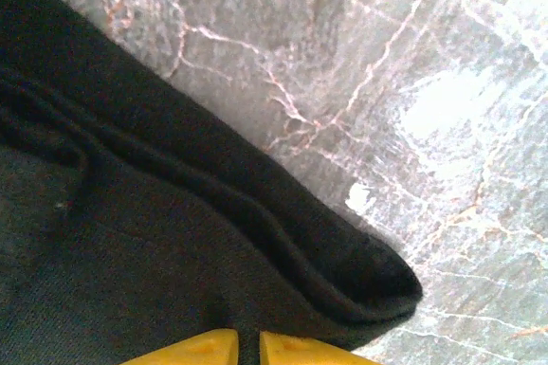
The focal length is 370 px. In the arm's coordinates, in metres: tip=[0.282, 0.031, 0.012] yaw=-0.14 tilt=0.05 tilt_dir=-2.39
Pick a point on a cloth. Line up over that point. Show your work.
Cloth: pixel (117, 228)
Where the gripper would land: (250, 342)
Error right in the picture: about -0.027 m
Error up in the picture: about 0.036 m
Picture right, in the arm's axes = (cos(yaw), sin(yaw)) = (cos(-0.14), sin(-0.14)) = (0.990, -0.140)
Picture up, in the arm's axes = (-sin(yaw), cos(yaw)) = (0.140, 0.990)
Move = error right * picture right + error up * picture up = -0.027 * (0.990, -0.140) + 0.036 * (0.140, 0.990) = (-0.022, 0.039) m
New position = tip + move = (0.282, 0.031) + (-0.022, 0.039) = (0.260, 0.070) m
Length of the move = sqrt((-0.022)^2 + 0.039^2) = 0.045 m
Lined up before moving (within 0.02 m)? 0.045 >= 0.02, so no
